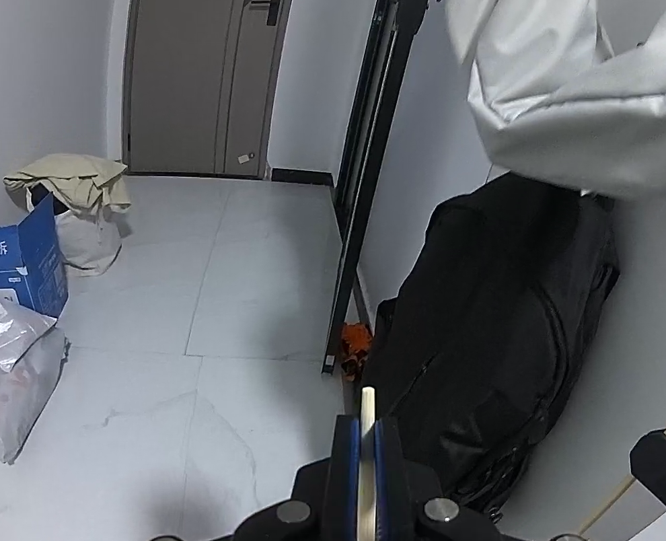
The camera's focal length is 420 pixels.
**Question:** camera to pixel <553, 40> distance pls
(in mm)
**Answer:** 208 millimetres

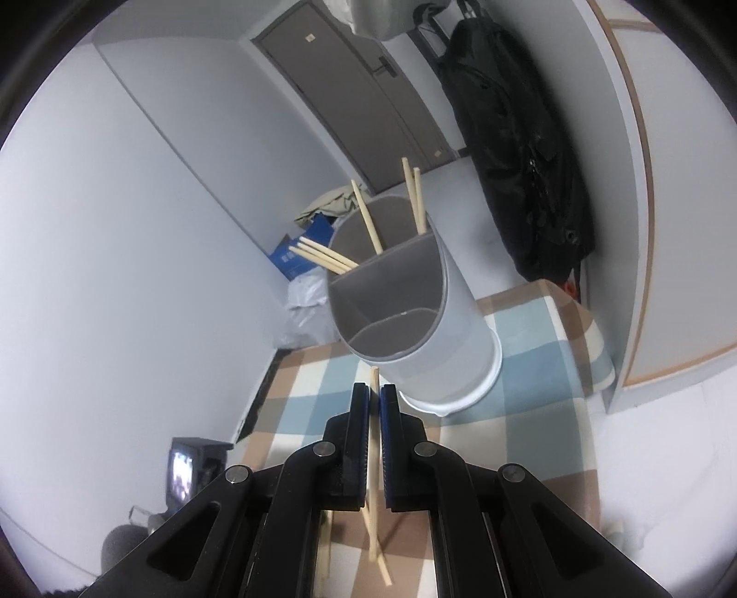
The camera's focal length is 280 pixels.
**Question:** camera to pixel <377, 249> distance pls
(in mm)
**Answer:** 233 millimetres

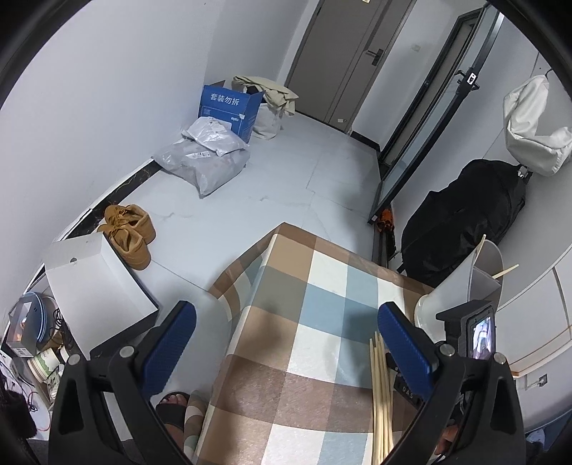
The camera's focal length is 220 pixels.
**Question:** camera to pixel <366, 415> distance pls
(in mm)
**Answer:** 192 millimetres

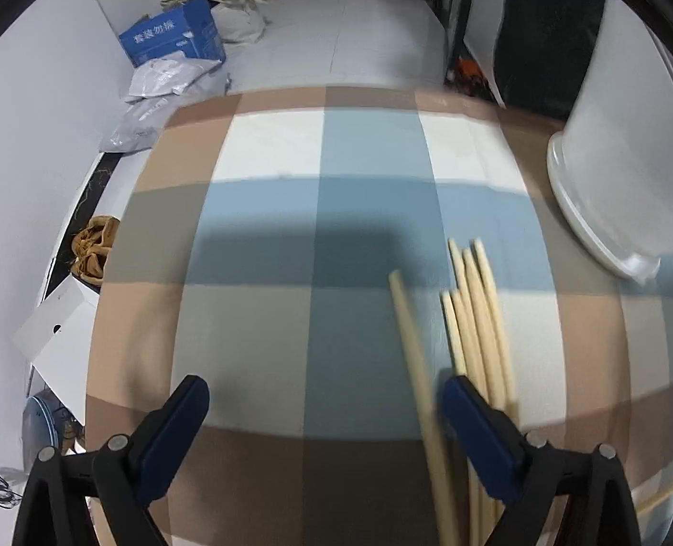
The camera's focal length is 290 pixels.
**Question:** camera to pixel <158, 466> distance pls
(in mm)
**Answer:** 58 millimetres

